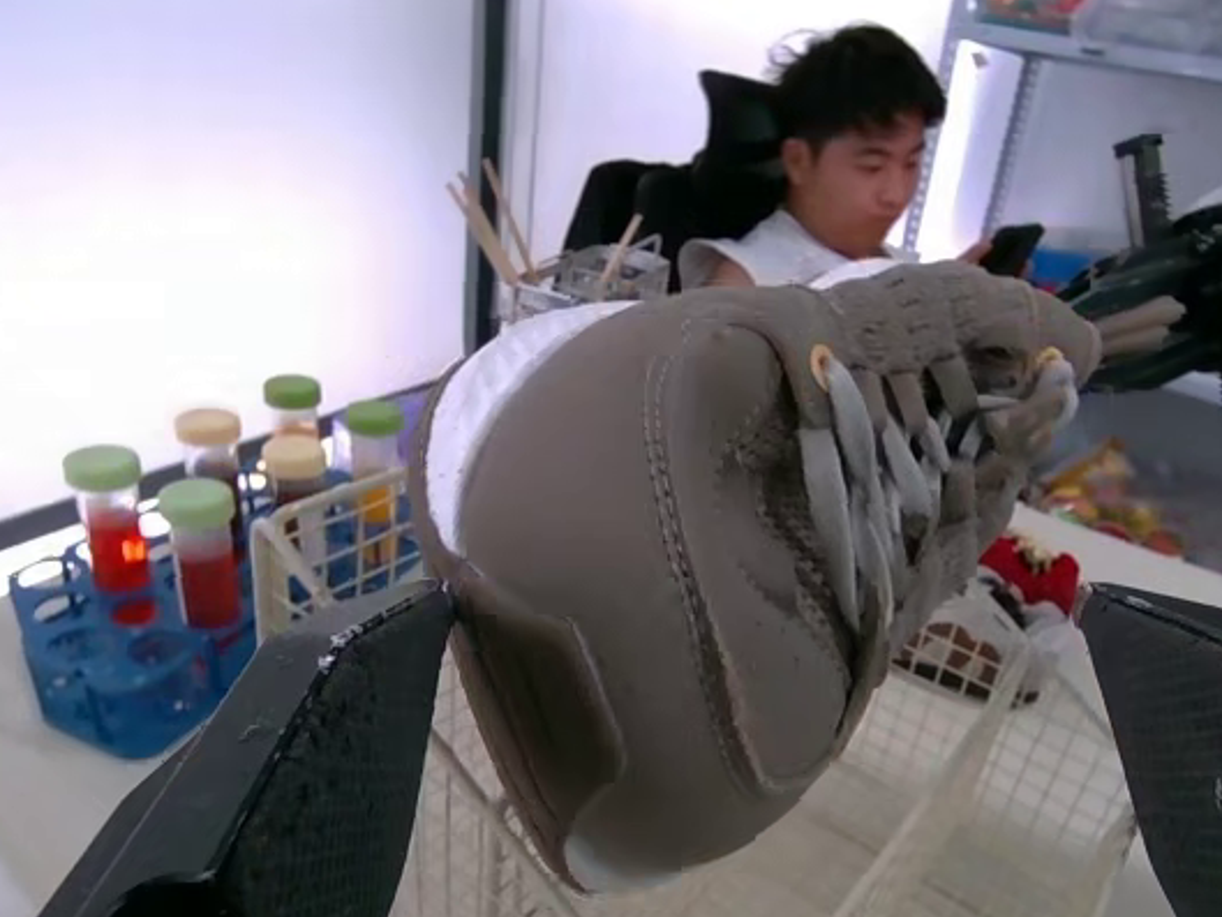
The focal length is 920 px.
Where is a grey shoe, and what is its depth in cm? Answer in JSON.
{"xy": [694, 507], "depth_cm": 10.4}
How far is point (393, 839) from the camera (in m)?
0.08
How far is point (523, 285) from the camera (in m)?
0.73
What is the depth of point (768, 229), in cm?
114.6
